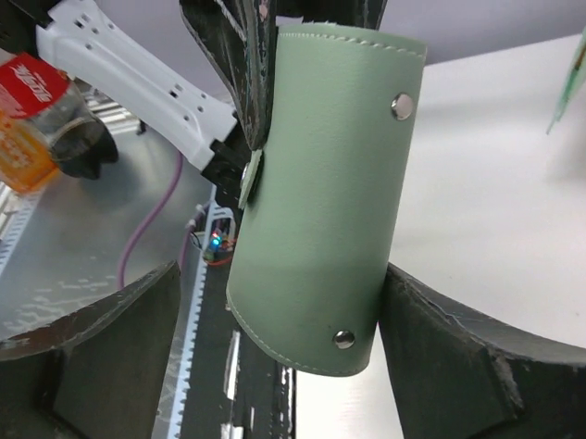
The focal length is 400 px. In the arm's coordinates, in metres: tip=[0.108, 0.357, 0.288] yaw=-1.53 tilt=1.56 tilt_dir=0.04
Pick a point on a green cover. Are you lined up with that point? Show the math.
Green cover: pixel (309, 261)
Spot straight below the gripper: (352, 427)
Offset right in the picture ≈ 0.017 m (measured parallel to the ground, though from here the point appears left of the landing spot)
Offset up in the picture ≈ -0.016 m (measured parallel to the ground, though from here the point appears above the landing spot)
Picture right, in the arm's axes = (cos(yaw), sin(yaw)) = (cos(-1.53), sin(-1.53)) = (0.041, -0.999)
Picture up, in the arm's axes = (-sin(yaw), cos(yaw)) = (0.999, 0.041)
Move = offset right · picture right + offset up · picture up = 0.017 · (0.041, -0.999) + (-0.016) · (0.999, 0.041) = (-0.015, -0.018) m
Goal = tip + move = (0.108, 0.357) + (-0.015, -0.018) = (0.093, 0.339) m
Length of the move = √((-0.015)² + (-0.018)²) = 0.023 m
Lined up (within 0.02 m)? 0.023 ≥ 0.02, so no
